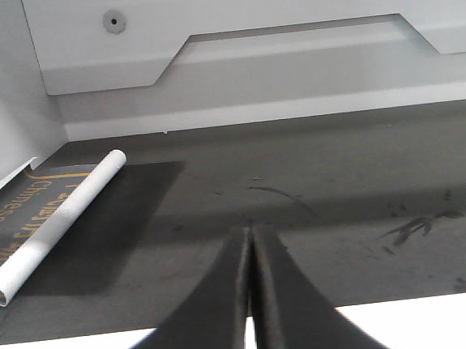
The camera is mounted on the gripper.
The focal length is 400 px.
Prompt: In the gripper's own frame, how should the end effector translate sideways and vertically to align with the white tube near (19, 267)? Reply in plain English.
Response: The in-plane displacement from the gripper axis to the white tube near (19, 267) amounts to 26.1 cm left and 22.2 cm down.

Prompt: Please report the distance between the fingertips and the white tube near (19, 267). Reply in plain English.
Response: From the fingertips, the distance to the white tube near (19, 267) comes to 44.7 cm.

